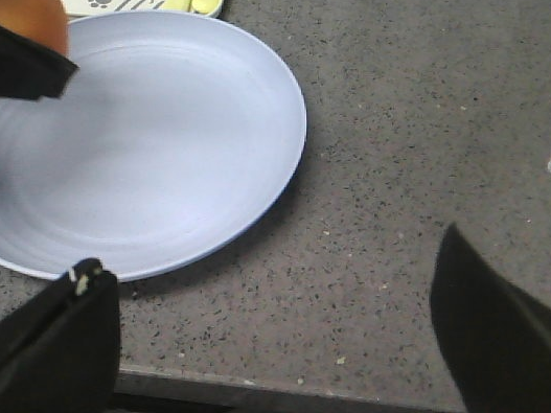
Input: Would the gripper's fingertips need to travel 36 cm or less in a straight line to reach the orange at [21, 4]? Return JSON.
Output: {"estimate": true}
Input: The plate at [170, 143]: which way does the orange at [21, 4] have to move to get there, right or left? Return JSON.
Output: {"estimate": "right"}
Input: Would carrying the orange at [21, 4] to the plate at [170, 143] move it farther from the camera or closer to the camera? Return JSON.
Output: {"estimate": "farther"}
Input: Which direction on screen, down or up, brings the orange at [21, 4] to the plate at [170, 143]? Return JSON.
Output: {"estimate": "down"}
